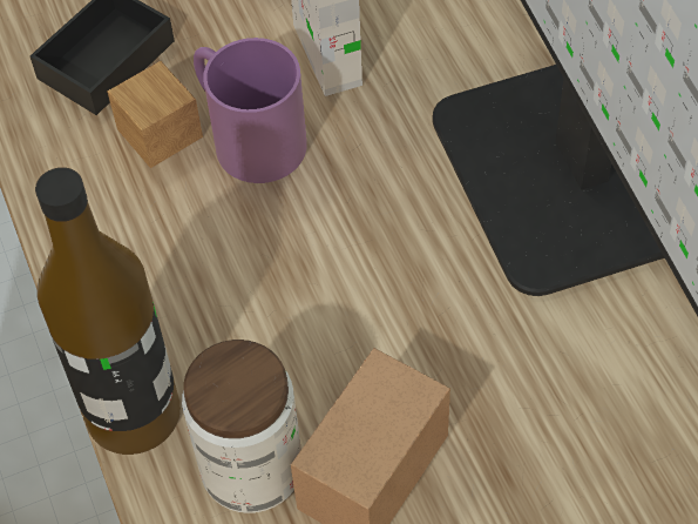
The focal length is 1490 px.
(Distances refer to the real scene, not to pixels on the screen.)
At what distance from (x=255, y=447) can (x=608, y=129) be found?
36.2 cm

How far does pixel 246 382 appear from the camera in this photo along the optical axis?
103.7 cm

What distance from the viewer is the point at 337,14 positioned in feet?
4.161

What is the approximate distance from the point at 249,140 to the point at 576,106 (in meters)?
0.272

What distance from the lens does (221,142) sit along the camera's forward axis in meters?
1.274

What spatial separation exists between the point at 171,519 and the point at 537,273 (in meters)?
0.357

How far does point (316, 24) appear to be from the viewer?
1.286 meters

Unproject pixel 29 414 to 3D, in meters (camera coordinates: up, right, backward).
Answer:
(-0.230, -0.483, -2.251)

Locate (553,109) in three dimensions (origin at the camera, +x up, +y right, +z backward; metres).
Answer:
(0.134, 0.180, -1.321)

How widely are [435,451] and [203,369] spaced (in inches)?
8.27

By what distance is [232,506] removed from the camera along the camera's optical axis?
44.06 inches

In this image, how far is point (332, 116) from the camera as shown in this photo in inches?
52.68

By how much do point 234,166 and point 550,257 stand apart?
0.282m

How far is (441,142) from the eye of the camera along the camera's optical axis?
4.309 feet

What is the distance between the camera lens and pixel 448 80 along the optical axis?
4.451 ft

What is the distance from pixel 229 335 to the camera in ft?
3.991

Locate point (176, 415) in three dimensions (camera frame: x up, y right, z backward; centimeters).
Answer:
(-12.0, -13.5, -116.7)
